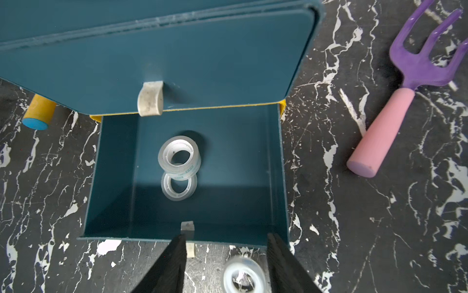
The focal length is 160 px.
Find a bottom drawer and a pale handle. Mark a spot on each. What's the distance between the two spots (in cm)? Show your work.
Bottom drawer: at (236, 209), depth: about 19.4 cm
Pale handle: at (364, 162), depth: about 16.4 cm
Difference in the image plane: about 13.8 cm
Depth difference = 19.4 - 16.4 = 3.0 cm
Total distance = sqrt(difference in the image plane^2 + depth difference^2) = sqrt(13.8^2 + 3.0^2) = 14.1 cm
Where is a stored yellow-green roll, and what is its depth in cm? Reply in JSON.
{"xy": [39, 113], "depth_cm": 23.0}
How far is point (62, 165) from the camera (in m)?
0.245
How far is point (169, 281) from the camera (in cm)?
6.2
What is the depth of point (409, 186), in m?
0.176
